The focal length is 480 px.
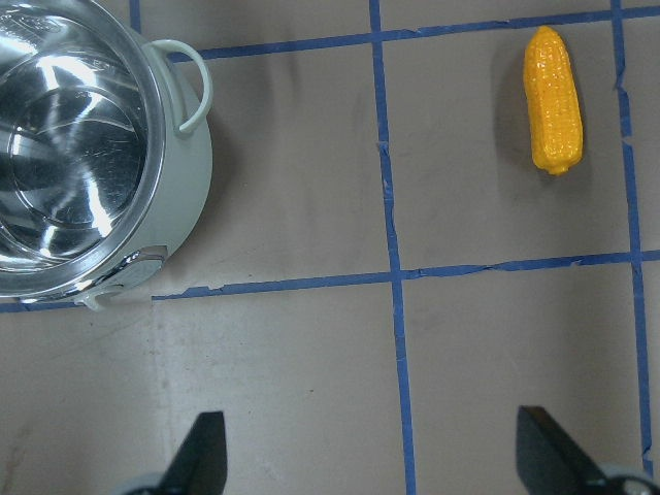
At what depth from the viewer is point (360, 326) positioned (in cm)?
48.1

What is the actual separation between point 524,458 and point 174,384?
1.382 feet

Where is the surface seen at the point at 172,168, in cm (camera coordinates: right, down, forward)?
(-12.8, -5.9, 37.3)

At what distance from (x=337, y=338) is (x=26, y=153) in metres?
0.345

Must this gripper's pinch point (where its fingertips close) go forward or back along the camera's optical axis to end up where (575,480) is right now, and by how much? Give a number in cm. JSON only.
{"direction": "back", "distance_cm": 4.9}

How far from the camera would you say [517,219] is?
47.3 centimetres

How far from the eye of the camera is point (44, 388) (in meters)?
0.495

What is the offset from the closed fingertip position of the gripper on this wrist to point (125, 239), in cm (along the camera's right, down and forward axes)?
(-16.9, -6.3, 19.9)

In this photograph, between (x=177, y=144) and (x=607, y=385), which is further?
(x=607, y=385)

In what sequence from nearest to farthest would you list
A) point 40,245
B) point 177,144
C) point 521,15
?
point 177,144
point 40,245
point 521,15

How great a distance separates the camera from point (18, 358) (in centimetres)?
49.6

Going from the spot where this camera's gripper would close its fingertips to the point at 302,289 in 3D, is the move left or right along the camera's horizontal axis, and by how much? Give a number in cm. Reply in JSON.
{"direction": "left", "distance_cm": 4.5}

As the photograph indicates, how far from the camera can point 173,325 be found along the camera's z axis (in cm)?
48.8

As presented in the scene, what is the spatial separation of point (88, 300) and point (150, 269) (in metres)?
0.056

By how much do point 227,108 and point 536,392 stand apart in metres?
0.421

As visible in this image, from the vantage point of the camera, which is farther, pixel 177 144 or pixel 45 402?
pixel 45 402

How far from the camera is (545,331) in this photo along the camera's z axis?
474 mm

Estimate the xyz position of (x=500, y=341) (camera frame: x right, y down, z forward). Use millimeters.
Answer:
(164, 97, 475)

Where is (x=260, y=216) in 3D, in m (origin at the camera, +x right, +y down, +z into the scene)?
(-0.077, -0.029, 0.483)

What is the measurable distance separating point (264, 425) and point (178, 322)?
137 millimetres

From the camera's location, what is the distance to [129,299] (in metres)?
0.489

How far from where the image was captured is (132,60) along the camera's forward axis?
35.4 centimetres

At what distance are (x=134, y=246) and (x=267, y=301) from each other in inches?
5.97

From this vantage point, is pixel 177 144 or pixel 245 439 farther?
pixel 245 439

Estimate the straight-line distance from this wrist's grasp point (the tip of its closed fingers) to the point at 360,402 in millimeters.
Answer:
338

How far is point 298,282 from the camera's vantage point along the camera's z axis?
1.582ft

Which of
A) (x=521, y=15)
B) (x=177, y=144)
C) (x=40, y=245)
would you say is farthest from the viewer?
(x=521, y=15)
